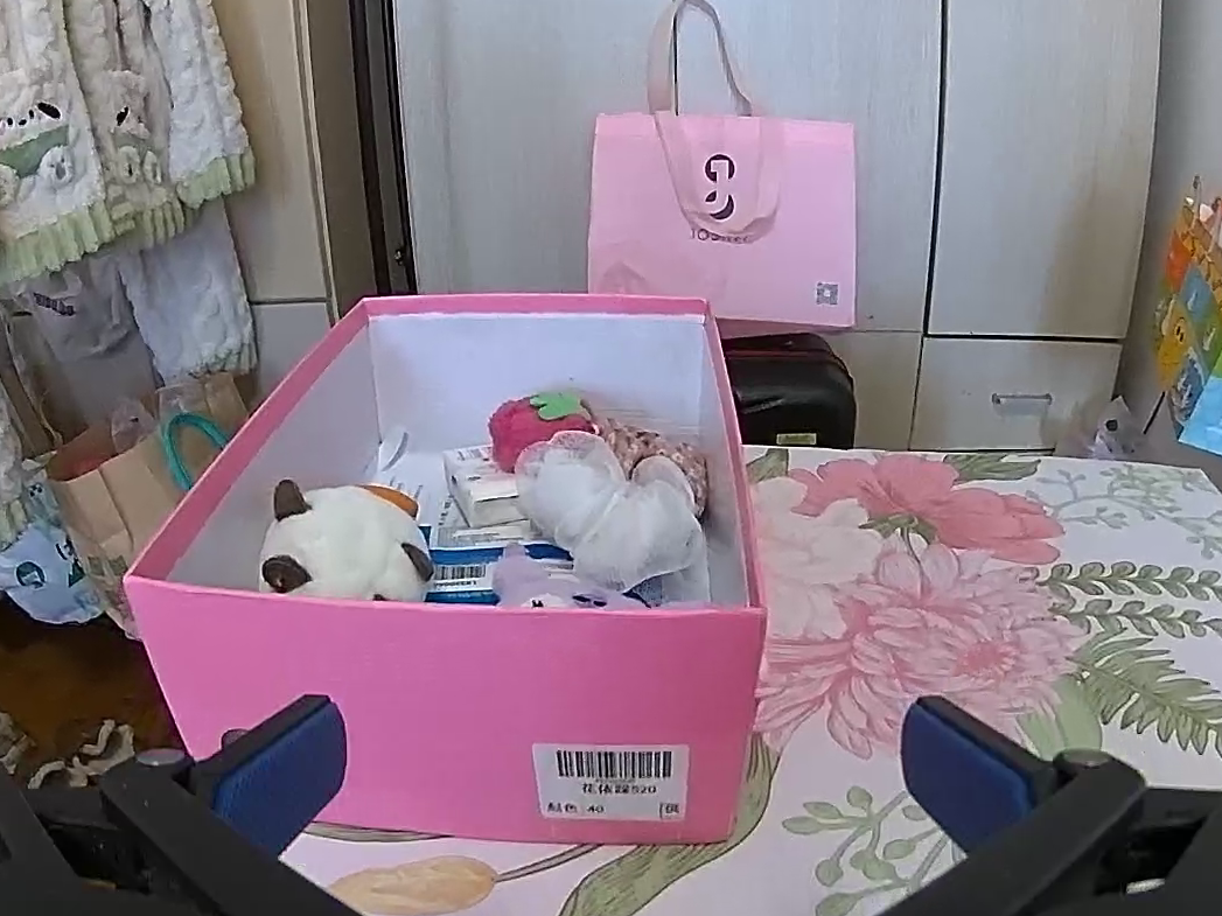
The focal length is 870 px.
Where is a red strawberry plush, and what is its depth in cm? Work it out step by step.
Position in the image: (542, 424)
Opposite edges: (490, 446), (583, 401)
Span in the image = √((583 − 490)² + (446 − 401)²) = 103 px
Physical span ≈ 5.3 cm
Depth = focal length × physical span / span in the image = 870 × 5.3 / 103 = 44.8 cm
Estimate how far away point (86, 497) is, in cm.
98.0
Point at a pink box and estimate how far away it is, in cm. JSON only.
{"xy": [419, 669], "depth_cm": 24.7}
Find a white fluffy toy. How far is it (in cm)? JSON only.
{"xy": [609, 505], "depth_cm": 37.6}
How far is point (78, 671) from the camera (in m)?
1.27
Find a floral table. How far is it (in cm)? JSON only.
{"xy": [1129, 669], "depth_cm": 35.9}
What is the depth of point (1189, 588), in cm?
40.9
